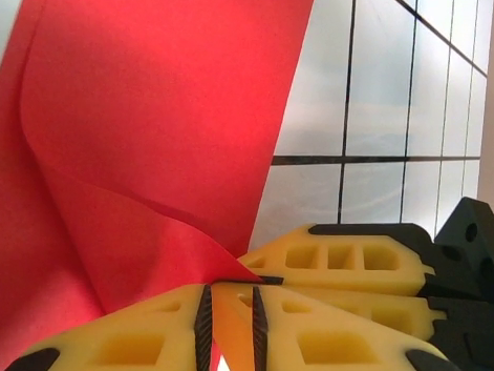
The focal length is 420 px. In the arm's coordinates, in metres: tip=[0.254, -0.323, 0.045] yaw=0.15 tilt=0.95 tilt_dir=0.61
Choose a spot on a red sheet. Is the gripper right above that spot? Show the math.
Red sheet: at (110, 191)
Going straight down, the gripper lands at: (137, 269)
Offset right in the image: about -0.008 m
Offset up in the image: about 0.022 m
Image right, in the arm's axes = (cos(yaw), sin(yaw)) = (cos(0.15), sin(0.15)) = (0.989, 0.149)
Image up, in the arm's axes = (-sin(yaw), cos(yaw)) = (-0.149, 0.989)
Move = offset right * image right + offset up * image up = -0.008 * (0.989, 0.149) + 0.022 * (-0.149, 0.989) = (-0.011, 0.021) m
Target = tip + move = (0.254, -0.323) + (-0.011, 0.021) = (0.243, -0.302) m
Length of the move = sqrt((-0.011)^2 + 0.021^2) = 0.024 m
Lined up (within 0.02 m)? 0.024 >= 0.02, so no
